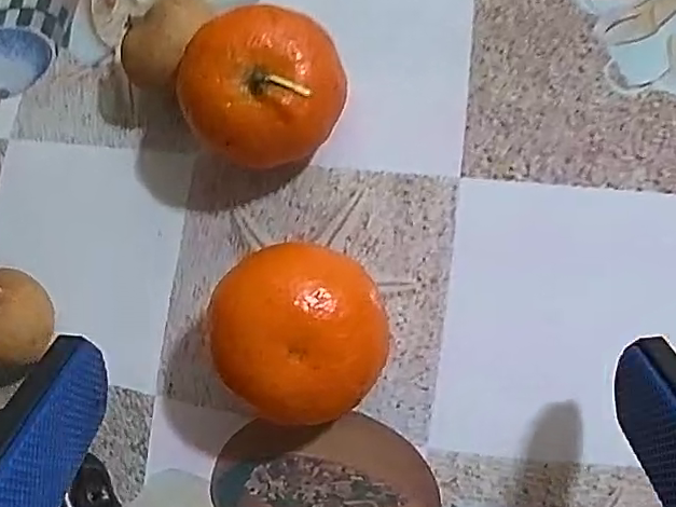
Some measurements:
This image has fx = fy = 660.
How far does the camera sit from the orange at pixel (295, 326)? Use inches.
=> 4.6
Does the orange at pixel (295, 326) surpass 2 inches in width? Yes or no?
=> No.
